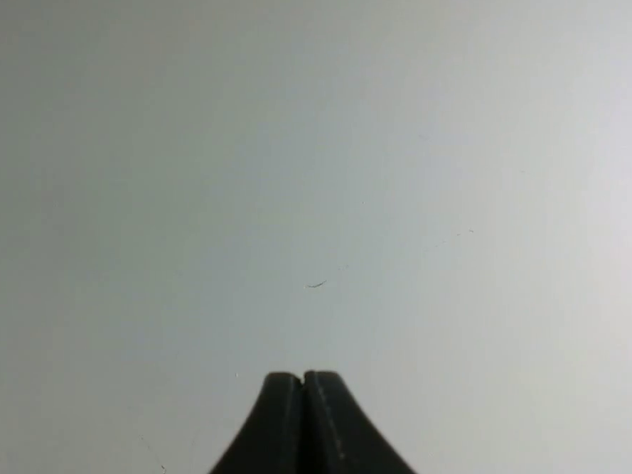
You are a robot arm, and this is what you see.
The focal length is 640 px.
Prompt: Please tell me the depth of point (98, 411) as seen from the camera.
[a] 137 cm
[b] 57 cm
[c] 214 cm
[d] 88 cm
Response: d

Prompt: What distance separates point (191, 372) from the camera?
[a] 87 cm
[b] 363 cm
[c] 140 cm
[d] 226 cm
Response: a

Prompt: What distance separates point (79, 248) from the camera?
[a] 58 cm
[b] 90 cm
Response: b

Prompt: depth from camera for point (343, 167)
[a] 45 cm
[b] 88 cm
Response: b

